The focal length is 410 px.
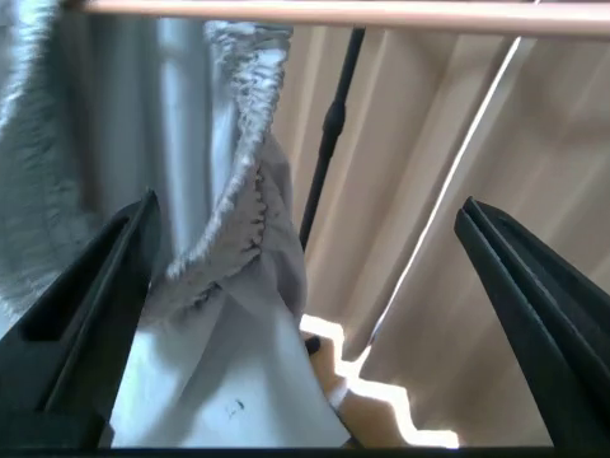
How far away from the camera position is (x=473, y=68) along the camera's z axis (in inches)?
24.01

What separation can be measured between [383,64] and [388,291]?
473 millimetres

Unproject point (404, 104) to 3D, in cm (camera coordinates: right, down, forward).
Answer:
(16.5, -20.6, 69.5)

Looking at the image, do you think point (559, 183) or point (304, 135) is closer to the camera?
point (559, 183)

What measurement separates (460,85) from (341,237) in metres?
0.413

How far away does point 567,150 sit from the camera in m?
0.573

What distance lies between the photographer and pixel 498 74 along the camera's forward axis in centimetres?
58.7

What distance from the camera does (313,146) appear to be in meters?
0.914

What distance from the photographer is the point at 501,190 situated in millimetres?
657

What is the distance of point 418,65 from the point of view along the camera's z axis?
2.143ft

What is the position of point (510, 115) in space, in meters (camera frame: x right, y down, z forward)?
(0.291, -0.162, 0.601)

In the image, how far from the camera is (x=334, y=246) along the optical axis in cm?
96.5

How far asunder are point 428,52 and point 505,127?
161mm

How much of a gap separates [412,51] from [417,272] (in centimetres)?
41.6

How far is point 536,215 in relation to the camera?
0.638 meters

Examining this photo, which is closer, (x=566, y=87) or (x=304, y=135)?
(x=566, y=87)

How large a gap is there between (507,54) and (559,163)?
166mm

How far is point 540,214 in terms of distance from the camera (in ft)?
2.080

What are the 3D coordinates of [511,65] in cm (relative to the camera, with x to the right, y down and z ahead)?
(28.0, -22.2, 57.2)

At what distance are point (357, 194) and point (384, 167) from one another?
0.092 metres
